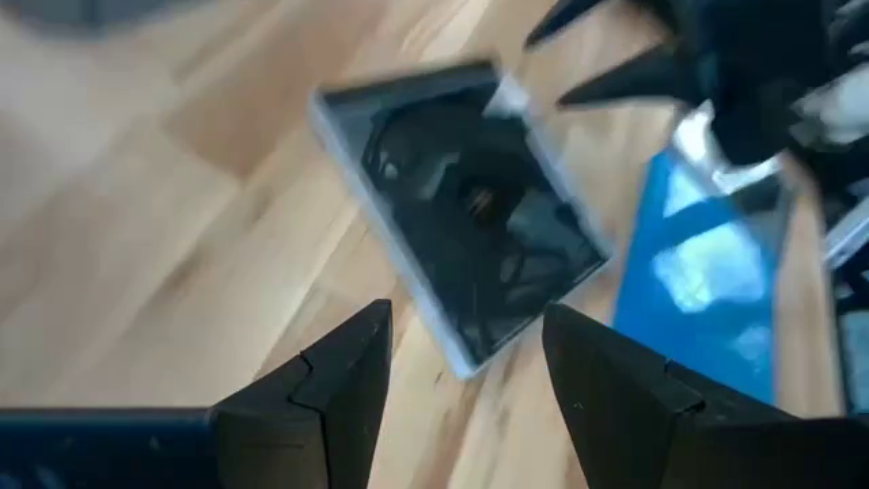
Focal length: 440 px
Is the case at (462, 224) beyond where the jaws end up after a 2.3 inches advance along their pointing direction? (Y/N)
Y
